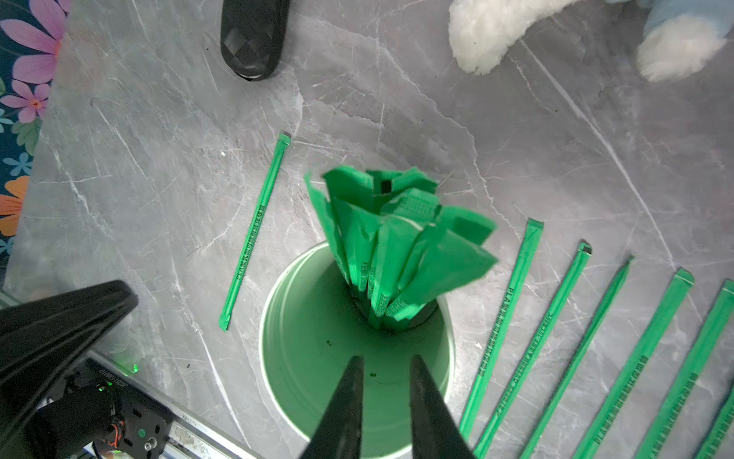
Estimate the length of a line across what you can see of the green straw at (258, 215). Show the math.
Real size ≈ 23.5 cm
Opposite edges: (222, 329), (285, 134)
Apparent size = √((285 - 222)² + (329 - 134)²) = 205 px
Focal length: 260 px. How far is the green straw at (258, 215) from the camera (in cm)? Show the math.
Depth = focal length × real size / apparent size = 260 × 23.5 / 205 = 29.8 cm
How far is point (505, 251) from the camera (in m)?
0.256
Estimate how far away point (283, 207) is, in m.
0.301
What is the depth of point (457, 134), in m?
0.262
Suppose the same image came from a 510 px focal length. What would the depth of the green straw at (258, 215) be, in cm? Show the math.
Depth = focal length × real size / apparent size = 510 × 23.5 / 205 = 58.5 cm
